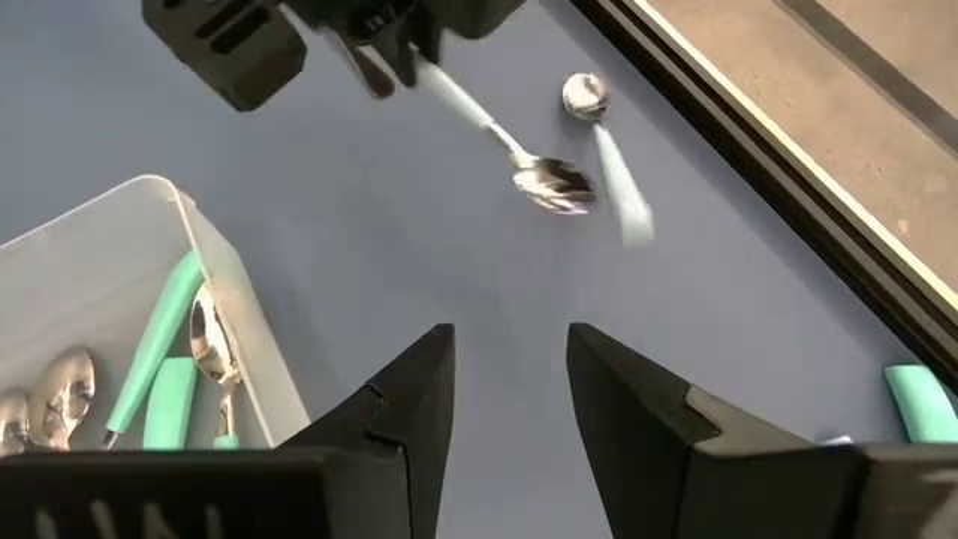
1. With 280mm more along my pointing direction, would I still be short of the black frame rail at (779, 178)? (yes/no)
no
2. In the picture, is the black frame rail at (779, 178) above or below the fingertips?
above
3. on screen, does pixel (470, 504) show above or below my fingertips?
below
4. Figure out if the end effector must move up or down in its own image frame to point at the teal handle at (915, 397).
down
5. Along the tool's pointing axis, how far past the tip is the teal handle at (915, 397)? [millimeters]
101mm
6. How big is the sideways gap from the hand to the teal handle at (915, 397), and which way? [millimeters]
201mm to the right
